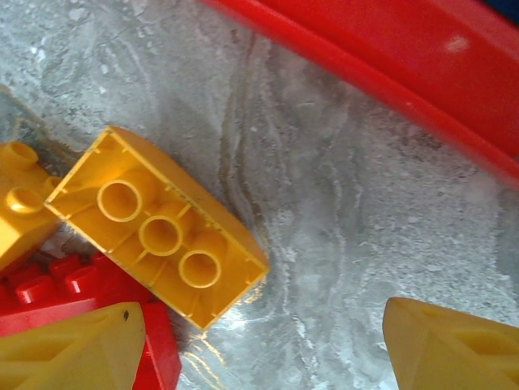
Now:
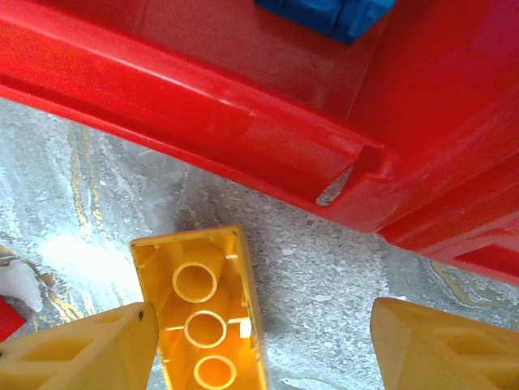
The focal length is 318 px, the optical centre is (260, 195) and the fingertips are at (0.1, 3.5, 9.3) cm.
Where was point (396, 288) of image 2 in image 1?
[502, 266]
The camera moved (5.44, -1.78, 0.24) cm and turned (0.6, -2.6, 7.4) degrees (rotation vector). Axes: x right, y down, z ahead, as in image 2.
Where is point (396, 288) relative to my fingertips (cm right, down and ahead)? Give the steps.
Same point in image 1: (502, 266)
Lens distortion: small
Without the rotation = (502, 266) rotated by (-0.6, 2.6, -7.4) degrees = (534, 238)
Disparity in x = 534 - 396 = 138 px
Pixels from centre = 534 - 260 = 274 px
Depth = (focal length × move right - pixels from centre × move ahead) / disparity = (318 × 5.44 - 274 × 0.24) / 138 = (1729.92 - 65.76) / 138 = 1664.16 / 138 = 12.1 cm
Right of the camera = (x - centre x) × depth / focal length = (396 - 260) × 12.1 / 318 = 5.2 cm
Down from the camera = (y - centre y) × depth / focal length = (288 - 195) × 12.1 / 318 = 3.5 cm
Offset = (right, down, depth) - fingertips = (5.2, 3.5, 12.1) - (0.1, 3.5, 9.3) = (5.1, 0.0, 2.8) cm
Between the fingers? no
